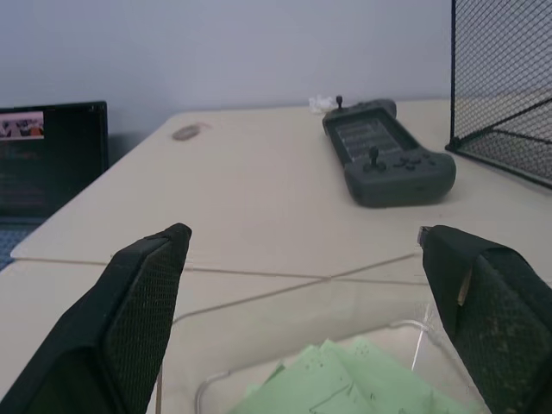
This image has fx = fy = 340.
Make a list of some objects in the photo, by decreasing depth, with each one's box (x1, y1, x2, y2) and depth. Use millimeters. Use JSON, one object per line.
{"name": "crumpled white tissue", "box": [309, 95, 336, 114], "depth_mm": 543}
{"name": "gray handheld game controller", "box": [323, 97, 456, 207], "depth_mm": 300}
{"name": "green paper", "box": [229, 338, 470, 414], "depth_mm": 175}

